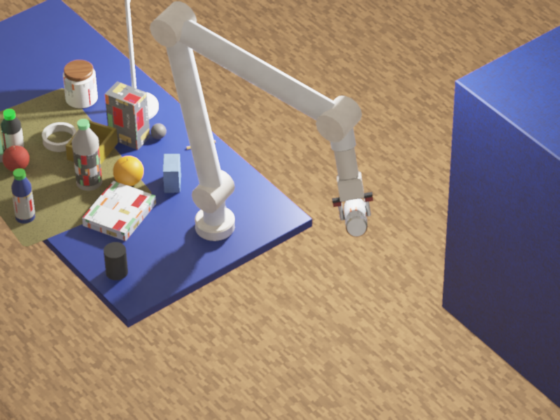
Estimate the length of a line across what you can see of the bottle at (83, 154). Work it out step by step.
True span ≈ 6.5 cm
Edges: (74, 155), (99, 153)
Apparent span = sqrt((99 - 74)^2 + (155 - 153)^2) = 25 px
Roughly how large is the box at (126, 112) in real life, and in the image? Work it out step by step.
True span ≈ 17.3 cm
Edges: (125, 84), (129, 146)
Apparent span = sqrt((129 - 125)^2 + (146 - 84)^2) = 62 px
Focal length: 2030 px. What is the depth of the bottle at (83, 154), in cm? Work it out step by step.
Depth = focal length * true span / apparent span = 2030 * 6.5 / 25 = 527.8 cm
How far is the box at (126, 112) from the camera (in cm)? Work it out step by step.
Depth = focal length * true span / apparent span = 2030 * 17.3 / 62 = 566.4 cm
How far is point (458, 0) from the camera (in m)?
7.300
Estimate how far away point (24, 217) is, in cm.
523.7
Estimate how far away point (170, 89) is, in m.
6.962
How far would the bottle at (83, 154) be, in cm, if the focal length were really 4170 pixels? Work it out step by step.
Depth = focal length * true span / apparent span = 4170 * 6.5 / 25 = 1084.2 cm
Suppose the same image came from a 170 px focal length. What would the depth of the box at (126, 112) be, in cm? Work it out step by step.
Depth = focal length * true span / apparent span = 170 * 17.3 / 62 = 47.4 cm
